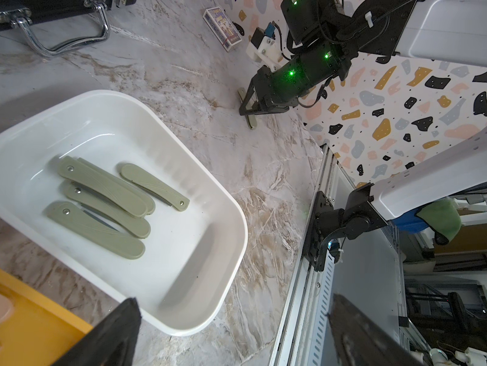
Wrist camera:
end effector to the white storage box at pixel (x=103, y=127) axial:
189 mm
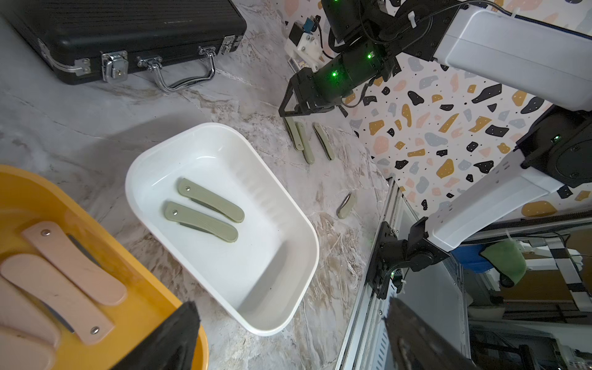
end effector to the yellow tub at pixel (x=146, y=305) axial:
83 mm
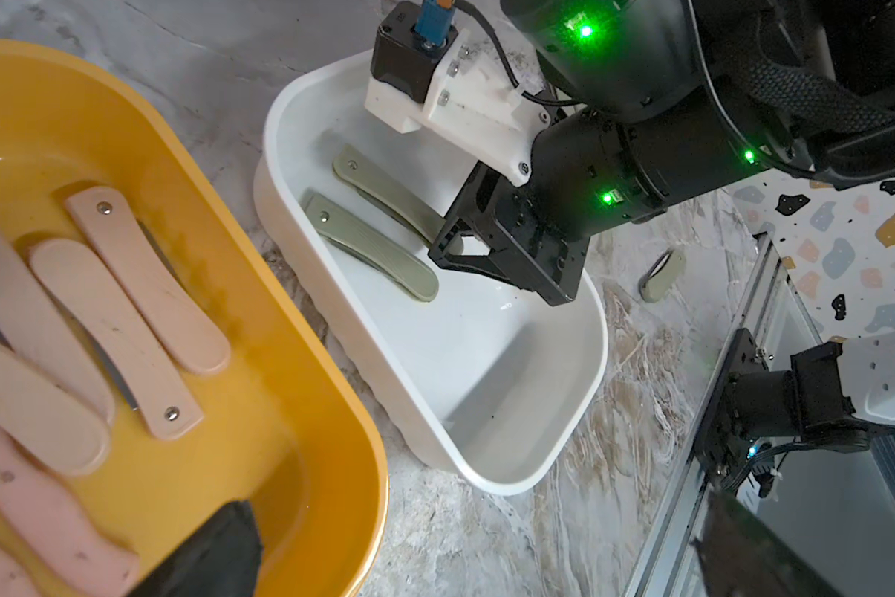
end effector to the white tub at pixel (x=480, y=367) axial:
214 mm
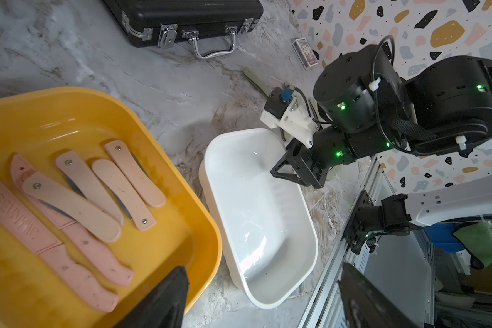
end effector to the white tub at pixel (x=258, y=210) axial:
219 mm
